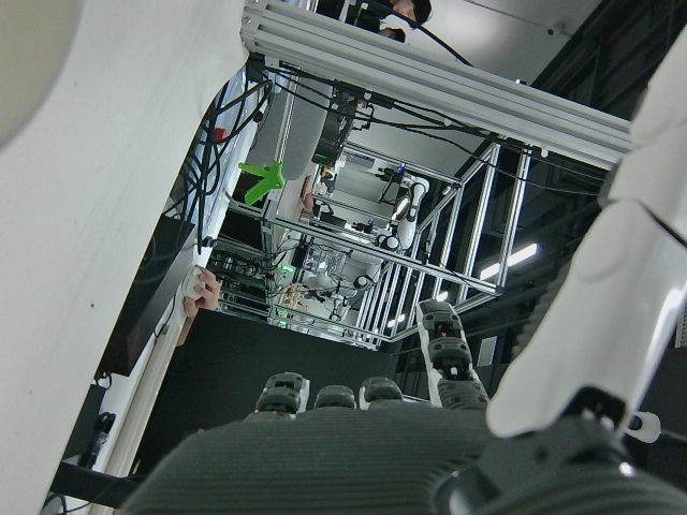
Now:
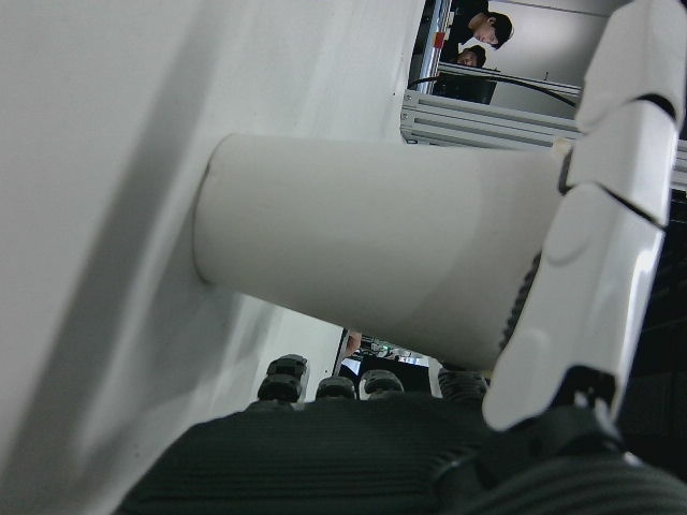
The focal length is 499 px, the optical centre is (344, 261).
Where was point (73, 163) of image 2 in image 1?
out of view
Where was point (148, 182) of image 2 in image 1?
out of view
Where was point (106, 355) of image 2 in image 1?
out of view
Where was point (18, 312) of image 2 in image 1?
out of view
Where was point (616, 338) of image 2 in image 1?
on the gripper
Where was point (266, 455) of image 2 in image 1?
on the gripper
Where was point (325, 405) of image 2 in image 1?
on the gripper
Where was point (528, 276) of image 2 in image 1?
on the gripper
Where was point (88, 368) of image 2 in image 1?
out of view
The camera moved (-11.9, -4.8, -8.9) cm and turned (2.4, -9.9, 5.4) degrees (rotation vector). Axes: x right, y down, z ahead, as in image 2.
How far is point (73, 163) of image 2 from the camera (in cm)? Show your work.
In image 1: out of view, so can't triangulate
Estimated depth ≈ 10.0 cm
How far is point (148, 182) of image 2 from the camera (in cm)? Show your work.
In image 1: out of view, so can't triangulate
Estimated depth ≈ 12.8 cm
